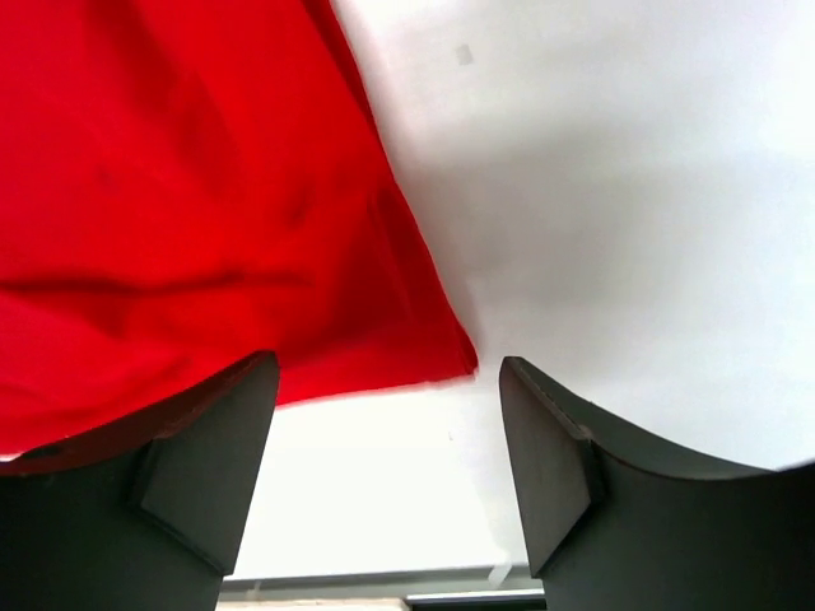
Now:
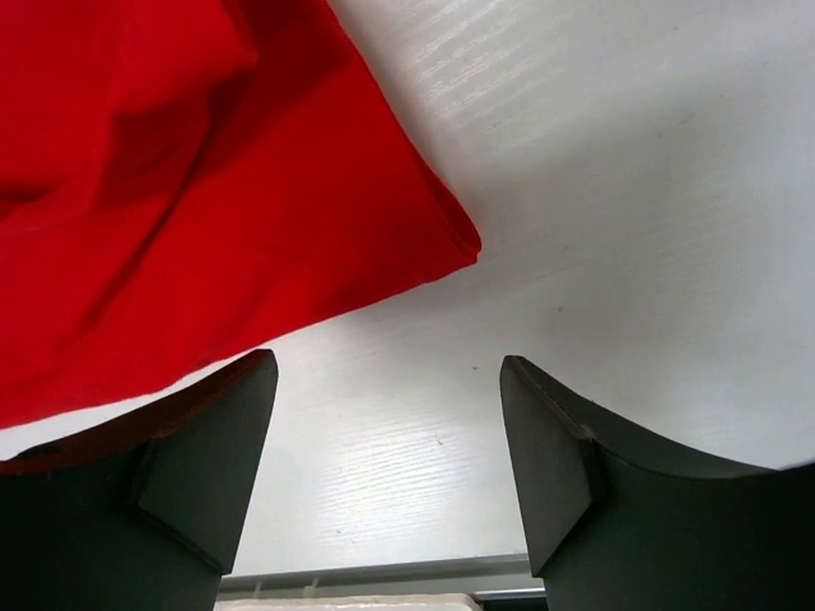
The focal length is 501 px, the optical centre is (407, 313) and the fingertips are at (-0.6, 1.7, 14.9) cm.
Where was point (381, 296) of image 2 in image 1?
[386, 386]
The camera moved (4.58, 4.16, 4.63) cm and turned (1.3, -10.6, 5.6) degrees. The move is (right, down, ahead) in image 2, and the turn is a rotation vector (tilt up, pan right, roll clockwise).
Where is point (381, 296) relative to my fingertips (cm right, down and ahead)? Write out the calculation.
Same point in image 1: (386, 386)
Lens distortion: small
Without the rotation = (386, 386) rotated by (-1.3, 10.6, -5.6) degrees = (487, 396)
Disparity in x = 487 - 381 = 106 px
Pixels from centre = 487 - 407 = 80 px
Depth = (focal length · move right - pixels from centre · move ahead) / disparity = (501 · 4.58 - 80 · 4.63) / 106 = (2294.58 - 370.4) / 106 = 1924.18 / 106 = 18.2 cm
Right of the camera = (x - centre x) · depth / focal length = (381 - 407) · 18.2 / 501 = -0.9 cm
Down from the camera = (y - centre y) · depth / focal length = (296 - 313) · 18.2 / 501 = -0.6 cm
Offset = (right, down, depth) - fingertips = (-0.9, -0.6, 18.2) - (-0.6, 1.7, 14.9) = (-0.3, -2.3, 3.3) cm
Between the fingers? no
